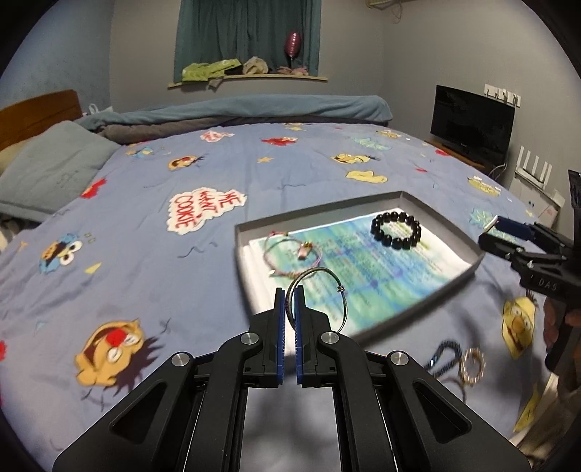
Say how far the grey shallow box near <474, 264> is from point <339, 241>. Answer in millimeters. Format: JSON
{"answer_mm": 189}
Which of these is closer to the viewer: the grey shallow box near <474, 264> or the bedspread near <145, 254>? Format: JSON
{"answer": "grey shallow box"}
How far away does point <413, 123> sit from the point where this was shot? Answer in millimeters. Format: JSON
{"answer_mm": 1728}
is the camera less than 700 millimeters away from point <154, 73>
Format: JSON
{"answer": false}
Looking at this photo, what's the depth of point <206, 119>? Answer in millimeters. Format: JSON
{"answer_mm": 937}
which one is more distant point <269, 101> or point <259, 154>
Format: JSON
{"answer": "point <269, 101>"}
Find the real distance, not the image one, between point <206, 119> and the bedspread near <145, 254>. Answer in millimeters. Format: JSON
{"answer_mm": 927}
